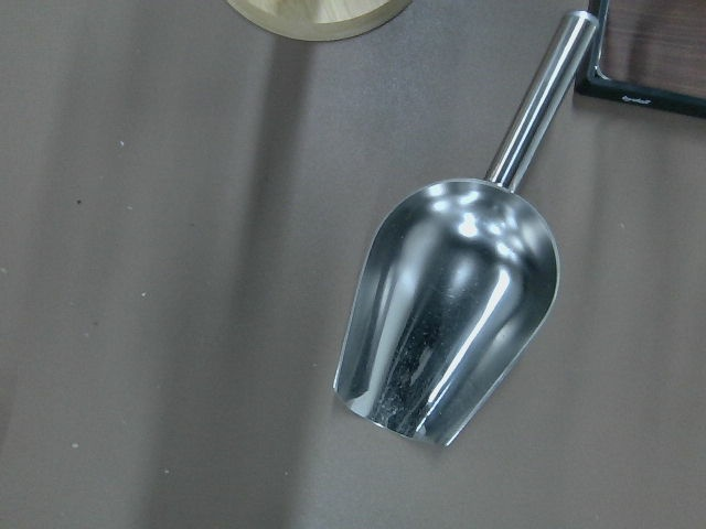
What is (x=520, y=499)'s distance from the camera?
0.294m

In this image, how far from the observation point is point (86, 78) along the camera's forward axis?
1.017 feet

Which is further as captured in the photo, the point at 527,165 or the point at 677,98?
the point at 677,98

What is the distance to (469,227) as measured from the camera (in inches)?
10.58

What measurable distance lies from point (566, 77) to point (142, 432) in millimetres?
301

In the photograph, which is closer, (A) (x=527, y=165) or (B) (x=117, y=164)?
(A) (x=527, y=165)

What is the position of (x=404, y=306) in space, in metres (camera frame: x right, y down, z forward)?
(0.027, 0.024, 0.275)

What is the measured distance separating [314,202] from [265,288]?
0.194ft

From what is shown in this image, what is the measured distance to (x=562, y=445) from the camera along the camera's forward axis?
0.969 ft

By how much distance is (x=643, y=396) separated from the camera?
29.6 cm

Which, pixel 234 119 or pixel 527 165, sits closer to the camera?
pixel 527 165

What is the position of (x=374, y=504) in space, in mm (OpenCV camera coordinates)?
(12, 140, 295)

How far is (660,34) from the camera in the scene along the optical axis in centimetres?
30.1

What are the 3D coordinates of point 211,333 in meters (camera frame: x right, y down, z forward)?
(-0.085, 0.042, 0.301)

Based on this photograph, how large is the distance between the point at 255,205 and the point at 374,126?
0.086m

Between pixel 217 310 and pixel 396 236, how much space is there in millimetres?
117

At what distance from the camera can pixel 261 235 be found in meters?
0.304

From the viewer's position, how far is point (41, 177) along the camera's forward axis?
30.7 cm

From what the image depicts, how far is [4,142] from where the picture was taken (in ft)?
1.012

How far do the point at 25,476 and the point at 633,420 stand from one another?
35.7cm

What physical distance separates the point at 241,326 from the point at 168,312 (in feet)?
0.145
